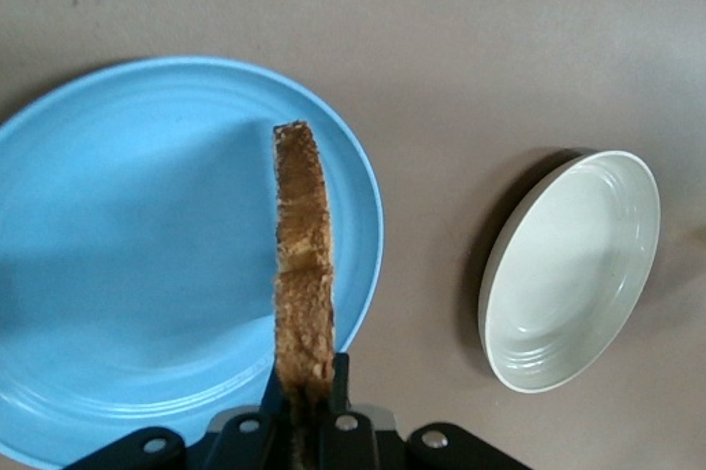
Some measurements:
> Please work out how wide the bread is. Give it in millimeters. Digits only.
15
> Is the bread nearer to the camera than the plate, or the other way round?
bread
